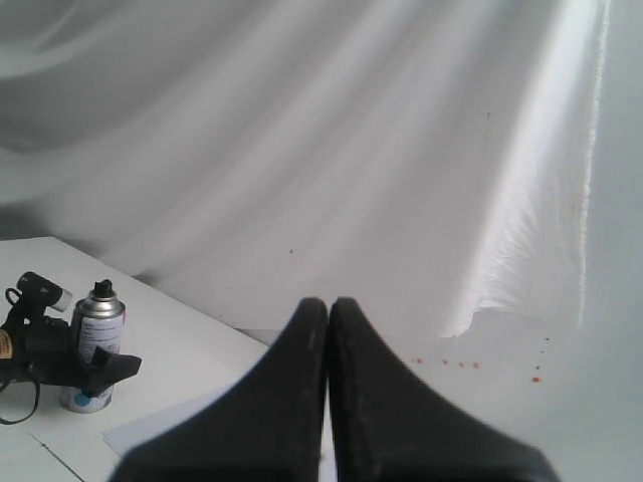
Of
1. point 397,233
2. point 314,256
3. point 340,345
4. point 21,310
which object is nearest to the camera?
point 340,345

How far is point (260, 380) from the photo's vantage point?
7.8 centimetres

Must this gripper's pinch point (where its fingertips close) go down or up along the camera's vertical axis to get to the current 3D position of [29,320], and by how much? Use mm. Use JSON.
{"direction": "down", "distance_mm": 79}

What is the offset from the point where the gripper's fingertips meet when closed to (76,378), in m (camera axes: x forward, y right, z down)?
(0.460, -0.284, 0.148)

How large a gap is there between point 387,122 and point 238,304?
1.428 feet

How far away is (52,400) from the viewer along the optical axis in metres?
0.627

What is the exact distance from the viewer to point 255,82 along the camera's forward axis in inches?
32.77

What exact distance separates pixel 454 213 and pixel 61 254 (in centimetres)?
85.3

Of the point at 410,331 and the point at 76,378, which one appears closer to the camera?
the point at 76,378

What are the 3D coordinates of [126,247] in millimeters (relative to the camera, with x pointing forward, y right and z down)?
(1056, -412, 55)

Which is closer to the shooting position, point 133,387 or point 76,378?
point 76,378

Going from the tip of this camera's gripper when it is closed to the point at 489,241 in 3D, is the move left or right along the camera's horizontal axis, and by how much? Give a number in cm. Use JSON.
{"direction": "right", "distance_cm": 21.7}

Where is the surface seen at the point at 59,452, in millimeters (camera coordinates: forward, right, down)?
(548, -286, 253)

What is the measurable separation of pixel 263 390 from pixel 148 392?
687 mm

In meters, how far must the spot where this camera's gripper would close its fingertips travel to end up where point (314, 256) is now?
0.694

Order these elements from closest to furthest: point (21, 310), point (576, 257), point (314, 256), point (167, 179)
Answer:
point (21, 310), point (576, 257), point (314, 256), point (167, 179)

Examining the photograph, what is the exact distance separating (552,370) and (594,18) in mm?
440

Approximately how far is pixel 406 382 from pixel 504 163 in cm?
60.3

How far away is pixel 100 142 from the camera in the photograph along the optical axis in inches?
41.08

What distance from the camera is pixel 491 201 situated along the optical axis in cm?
64.1

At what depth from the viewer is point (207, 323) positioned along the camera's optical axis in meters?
0.926

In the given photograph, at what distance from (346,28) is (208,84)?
0.281m

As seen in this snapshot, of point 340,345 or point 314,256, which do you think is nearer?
point 340,345

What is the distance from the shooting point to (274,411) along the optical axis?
0.223 ft

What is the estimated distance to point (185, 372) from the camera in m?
0.755

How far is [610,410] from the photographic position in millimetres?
632

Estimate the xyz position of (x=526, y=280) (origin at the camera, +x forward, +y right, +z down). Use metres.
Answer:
(0.658, 0.273, 0.078)
